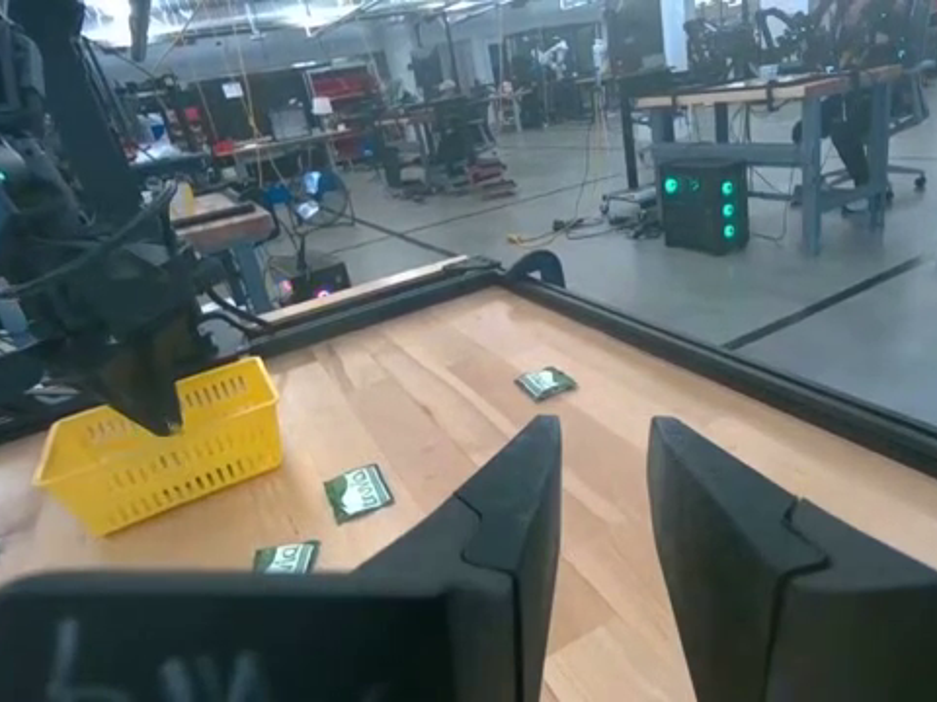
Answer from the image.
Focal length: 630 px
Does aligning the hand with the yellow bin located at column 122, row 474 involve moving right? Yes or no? no
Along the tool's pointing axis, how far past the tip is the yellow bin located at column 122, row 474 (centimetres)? 26.1 centimetres
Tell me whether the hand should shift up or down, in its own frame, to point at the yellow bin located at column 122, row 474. down
